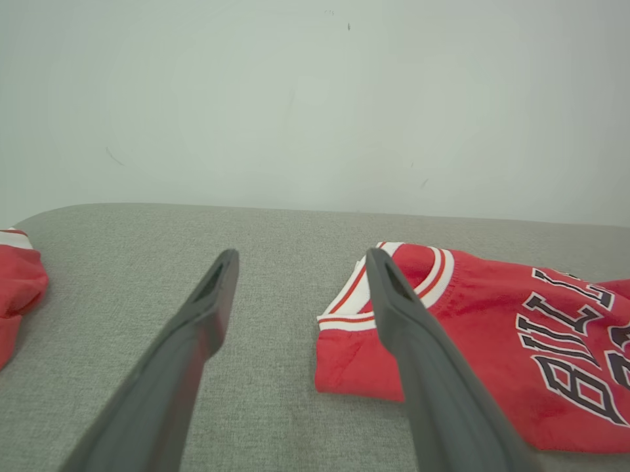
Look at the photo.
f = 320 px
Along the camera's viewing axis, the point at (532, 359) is 21 cm out.
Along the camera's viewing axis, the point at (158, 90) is 50 cm out.
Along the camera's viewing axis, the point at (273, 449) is 18 cm out.
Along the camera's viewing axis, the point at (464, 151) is 59 cm out.
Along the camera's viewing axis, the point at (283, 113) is 53 cm out.
